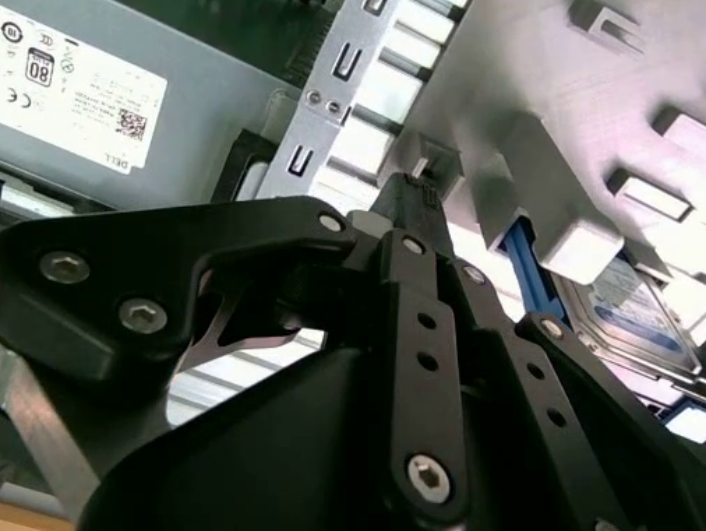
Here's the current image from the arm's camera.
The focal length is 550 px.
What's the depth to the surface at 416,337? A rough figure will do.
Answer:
By my estimate, the surface at 416,337 is 0.09 m from the camera.
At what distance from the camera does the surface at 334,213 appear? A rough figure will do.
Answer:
The distance from the camera to the surface at 334,213 is 0.12 m.
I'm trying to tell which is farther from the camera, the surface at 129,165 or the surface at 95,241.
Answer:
In terms of distance to the camera, between the surface at 129,165 and the surface at 95,241 the larger belongs to the surface at 129,165.
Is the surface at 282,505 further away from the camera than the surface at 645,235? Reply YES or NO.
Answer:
NO
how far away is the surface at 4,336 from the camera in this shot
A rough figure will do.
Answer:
The distance from the camera to the surface at 4,336 comes out to 0.08 m.
